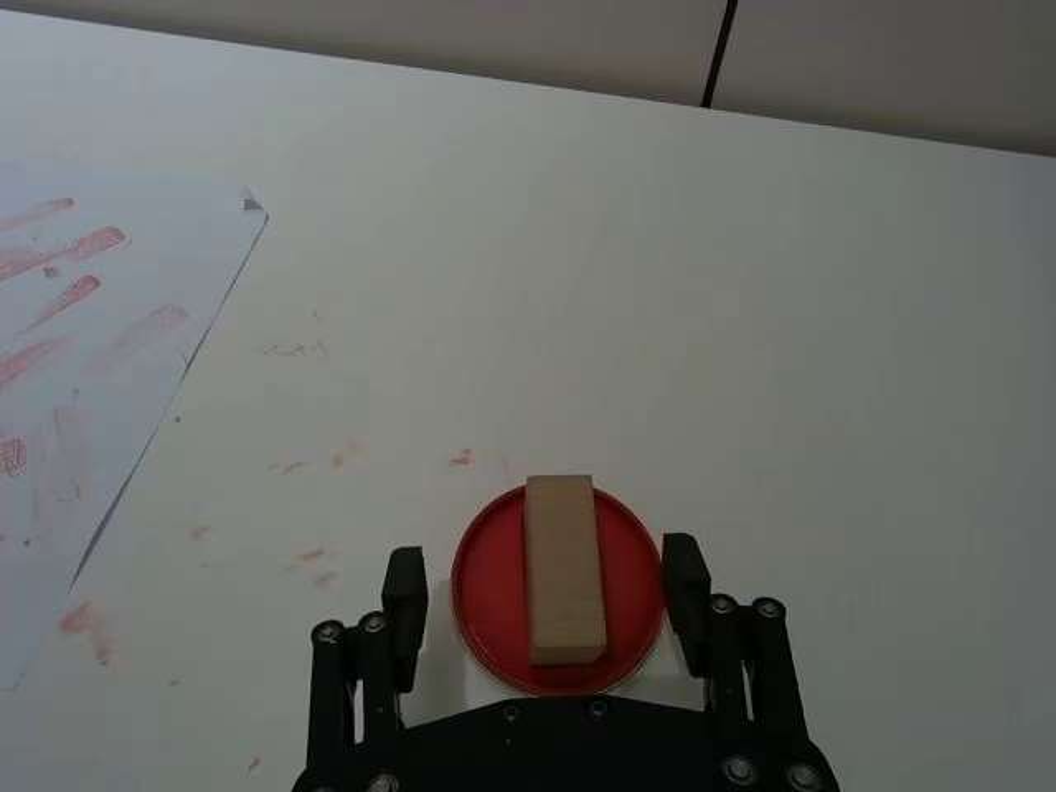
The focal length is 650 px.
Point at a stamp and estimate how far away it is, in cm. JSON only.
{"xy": [561, 568], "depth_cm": 17.5}
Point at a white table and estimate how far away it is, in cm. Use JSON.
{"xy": [693, 279], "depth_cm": 27.4}
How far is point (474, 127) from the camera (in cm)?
31.9
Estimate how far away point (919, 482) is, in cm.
22.3
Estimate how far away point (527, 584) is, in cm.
17.7
